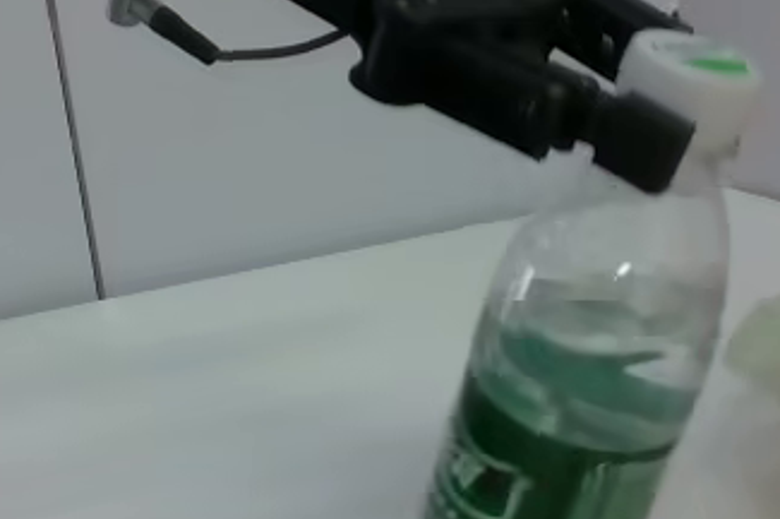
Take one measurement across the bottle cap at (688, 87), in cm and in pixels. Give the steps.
True span ≈ 3.3 cm
Opposite edges: (625, 56), (749, 118)
Span in the image = √((749 − 625)² + (118 − 56)²) = 139 px
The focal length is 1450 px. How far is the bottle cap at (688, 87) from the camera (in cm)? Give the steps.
Depth = focal length × true span / span in the image = 1450 × 3.3 / 139 = 34.4 cm
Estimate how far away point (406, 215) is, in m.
0.933
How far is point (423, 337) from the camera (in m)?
0.724
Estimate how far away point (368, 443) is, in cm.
59.6
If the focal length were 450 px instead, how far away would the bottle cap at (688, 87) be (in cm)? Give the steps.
Depth = focal length × true span / span in the image = 450 × 3.3 / 139 = 10.7 cm
